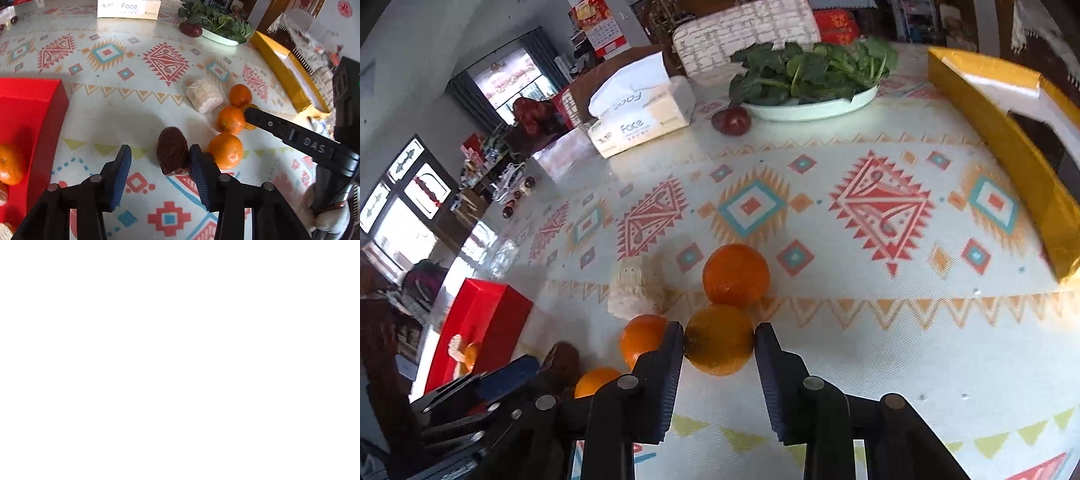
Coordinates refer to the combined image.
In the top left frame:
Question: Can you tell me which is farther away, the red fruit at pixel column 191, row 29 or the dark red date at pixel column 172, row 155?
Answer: red fruit

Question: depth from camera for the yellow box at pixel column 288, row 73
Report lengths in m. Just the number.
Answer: 0.274

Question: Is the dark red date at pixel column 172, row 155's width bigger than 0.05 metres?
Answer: No

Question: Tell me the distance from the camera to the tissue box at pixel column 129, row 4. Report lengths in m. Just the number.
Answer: 0.266

